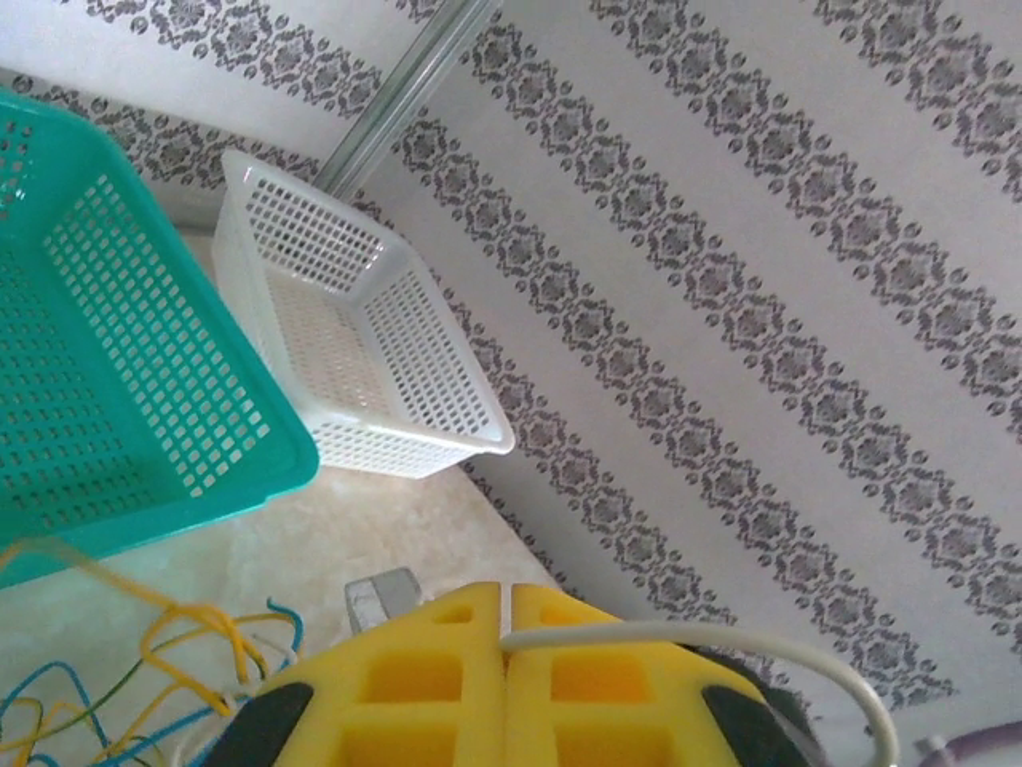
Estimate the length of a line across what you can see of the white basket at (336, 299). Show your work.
Actual size ≈ 37.1 cm
Opposite edges: (246, 155), (438, 470)
Apparent size = √((438 - 246)² + (470 - 155)²) = 369 px
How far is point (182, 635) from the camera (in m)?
0.374
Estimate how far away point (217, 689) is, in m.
0.370
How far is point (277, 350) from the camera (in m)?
0.456
